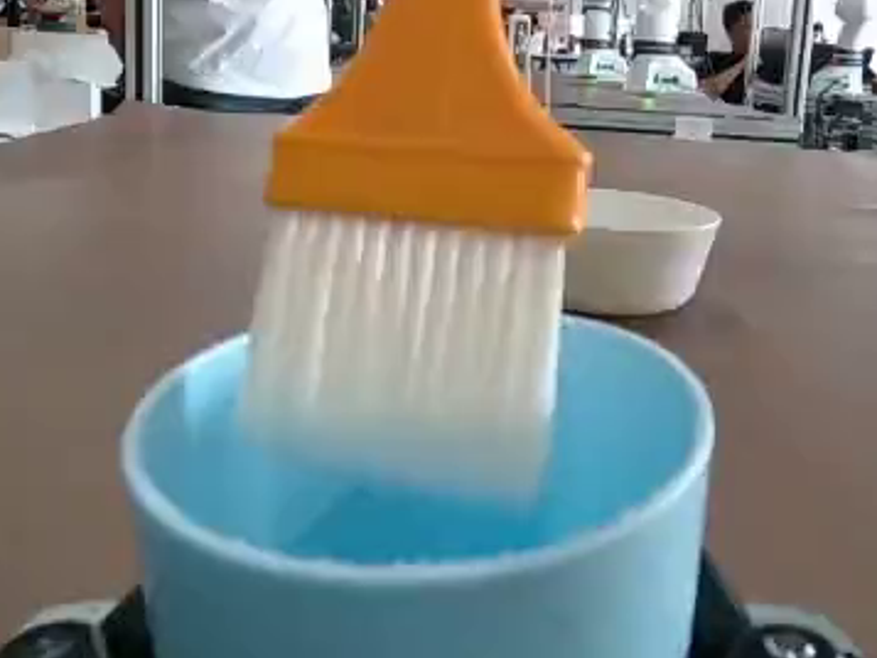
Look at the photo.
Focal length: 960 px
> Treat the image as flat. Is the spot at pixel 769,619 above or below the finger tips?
Below.
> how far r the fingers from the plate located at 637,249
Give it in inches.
~12.0 in.
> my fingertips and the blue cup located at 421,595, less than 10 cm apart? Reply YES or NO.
YES.
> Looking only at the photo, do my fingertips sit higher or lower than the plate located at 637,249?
Lower.
